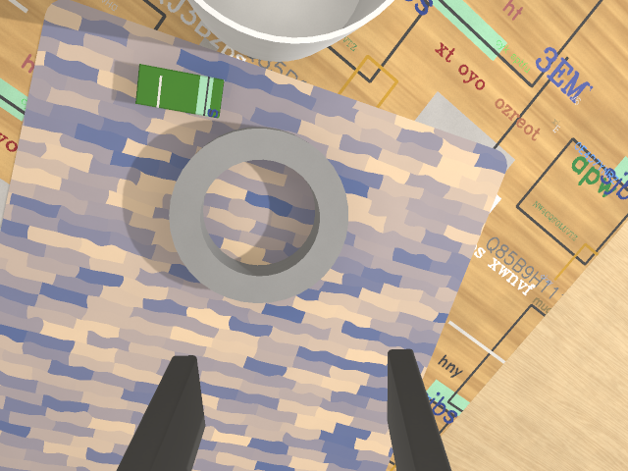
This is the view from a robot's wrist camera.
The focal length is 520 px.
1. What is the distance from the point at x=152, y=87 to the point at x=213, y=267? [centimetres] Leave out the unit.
11.6
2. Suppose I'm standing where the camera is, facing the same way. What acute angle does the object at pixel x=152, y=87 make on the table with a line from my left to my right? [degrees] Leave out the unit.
10
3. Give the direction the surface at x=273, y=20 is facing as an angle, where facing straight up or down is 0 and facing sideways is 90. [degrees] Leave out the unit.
0
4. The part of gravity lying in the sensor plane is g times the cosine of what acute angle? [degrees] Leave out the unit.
74
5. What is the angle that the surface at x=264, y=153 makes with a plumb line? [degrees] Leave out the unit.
90
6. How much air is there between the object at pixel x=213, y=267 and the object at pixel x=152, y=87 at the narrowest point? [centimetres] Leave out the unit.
1.0
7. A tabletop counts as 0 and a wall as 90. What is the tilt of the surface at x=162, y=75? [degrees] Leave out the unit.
1
